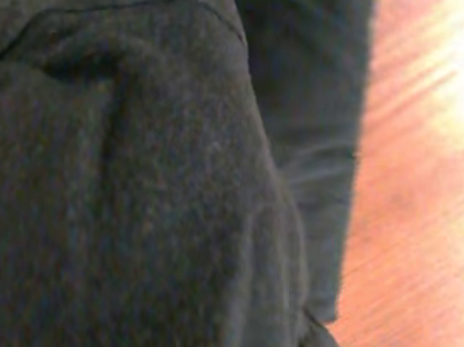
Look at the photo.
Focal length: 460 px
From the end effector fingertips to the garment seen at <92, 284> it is 4.3 cm.
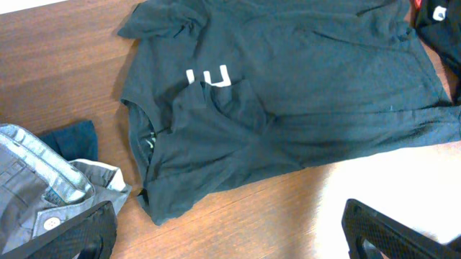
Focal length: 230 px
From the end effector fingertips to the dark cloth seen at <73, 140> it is 38.9 cm.
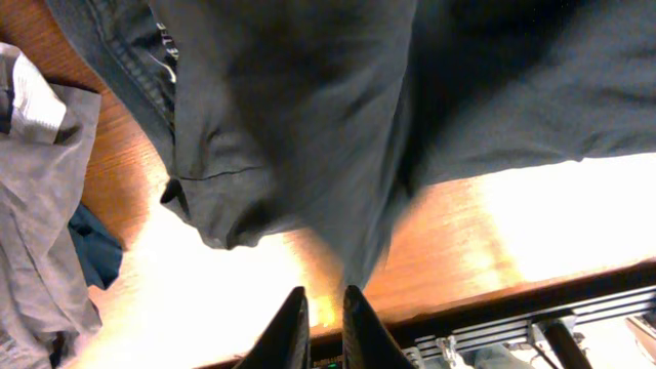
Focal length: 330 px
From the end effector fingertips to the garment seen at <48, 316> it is 22.8 cm.
